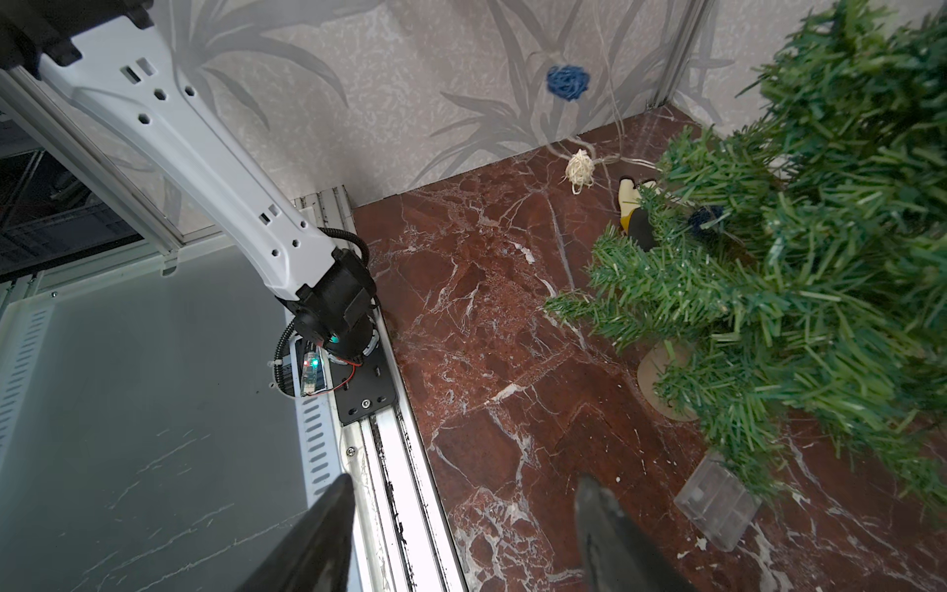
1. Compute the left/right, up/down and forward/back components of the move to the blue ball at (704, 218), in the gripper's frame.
right 16.2 cm, up 3.2 cm, forward 16.3 cm
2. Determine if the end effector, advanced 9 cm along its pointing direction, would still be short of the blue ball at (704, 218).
yes
